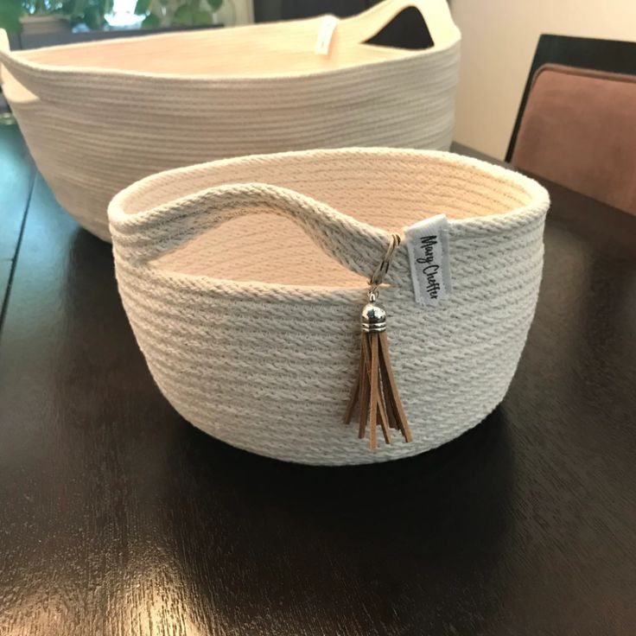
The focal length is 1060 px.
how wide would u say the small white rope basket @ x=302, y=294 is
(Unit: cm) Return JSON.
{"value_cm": 18.7}
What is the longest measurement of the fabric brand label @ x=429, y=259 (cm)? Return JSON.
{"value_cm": 3.6}
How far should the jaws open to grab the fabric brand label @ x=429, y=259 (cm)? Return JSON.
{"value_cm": 1.6}
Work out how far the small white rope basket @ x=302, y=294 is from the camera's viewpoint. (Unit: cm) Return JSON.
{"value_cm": 44.1}
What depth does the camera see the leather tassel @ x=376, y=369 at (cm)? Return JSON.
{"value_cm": 44.3}
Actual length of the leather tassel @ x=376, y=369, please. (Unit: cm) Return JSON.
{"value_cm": 9.1}
